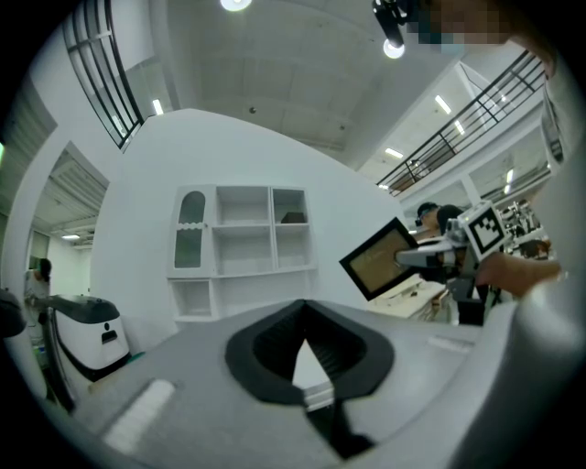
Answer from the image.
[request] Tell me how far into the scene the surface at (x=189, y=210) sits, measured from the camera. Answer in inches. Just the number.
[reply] 33.2
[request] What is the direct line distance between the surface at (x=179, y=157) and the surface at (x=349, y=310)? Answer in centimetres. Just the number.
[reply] 198.8
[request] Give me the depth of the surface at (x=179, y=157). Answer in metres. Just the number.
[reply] 1.170
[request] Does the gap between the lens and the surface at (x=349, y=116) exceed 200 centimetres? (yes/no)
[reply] yes
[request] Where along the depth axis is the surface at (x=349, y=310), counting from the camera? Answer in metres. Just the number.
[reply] 0.086
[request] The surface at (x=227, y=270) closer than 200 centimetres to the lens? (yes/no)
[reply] yes
